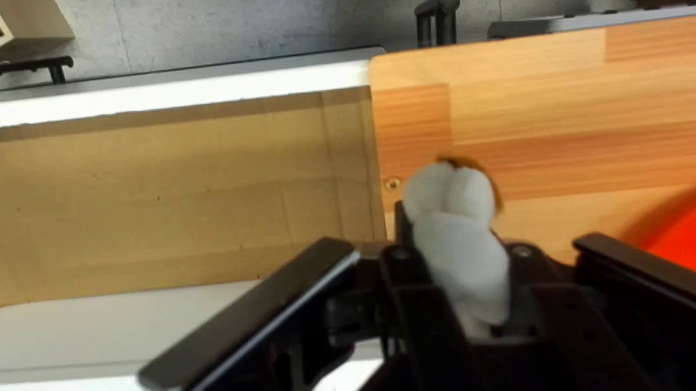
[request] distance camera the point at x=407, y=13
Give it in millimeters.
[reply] 752 mm.
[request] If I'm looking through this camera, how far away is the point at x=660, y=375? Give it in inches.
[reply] 4.1 in.
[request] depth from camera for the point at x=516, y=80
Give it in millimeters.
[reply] 215 mm.
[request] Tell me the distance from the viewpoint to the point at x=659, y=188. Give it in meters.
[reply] 0.228 m.
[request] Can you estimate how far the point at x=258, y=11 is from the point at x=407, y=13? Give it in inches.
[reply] 9.5 in.
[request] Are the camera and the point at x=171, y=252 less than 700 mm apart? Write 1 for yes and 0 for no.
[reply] 1
